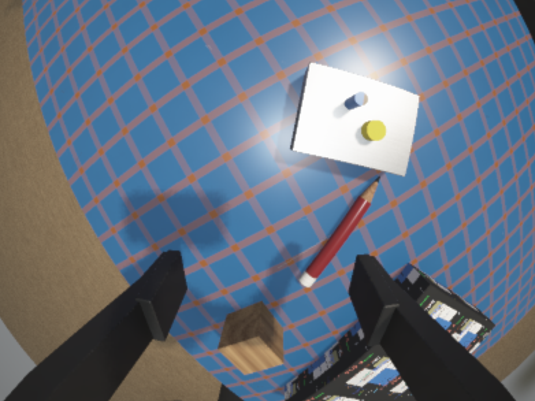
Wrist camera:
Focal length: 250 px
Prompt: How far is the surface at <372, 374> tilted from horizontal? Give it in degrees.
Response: 0 deg

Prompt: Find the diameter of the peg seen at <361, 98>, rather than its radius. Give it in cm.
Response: 0.7 centimeters

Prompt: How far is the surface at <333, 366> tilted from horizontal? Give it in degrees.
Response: 90 deg

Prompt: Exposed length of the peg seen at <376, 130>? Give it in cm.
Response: 1.0 centimeters

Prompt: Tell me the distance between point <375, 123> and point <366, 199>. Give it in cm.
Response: 5.6 centimeters

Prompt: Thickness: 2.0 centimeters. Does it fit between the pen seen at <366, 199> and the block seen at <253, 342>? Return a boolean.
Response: true

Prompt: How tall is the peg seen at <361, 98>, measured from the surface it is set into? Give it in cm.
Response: 1.9 centimeters

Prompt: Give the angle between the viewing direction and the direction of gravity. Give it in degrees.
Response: 14 deg

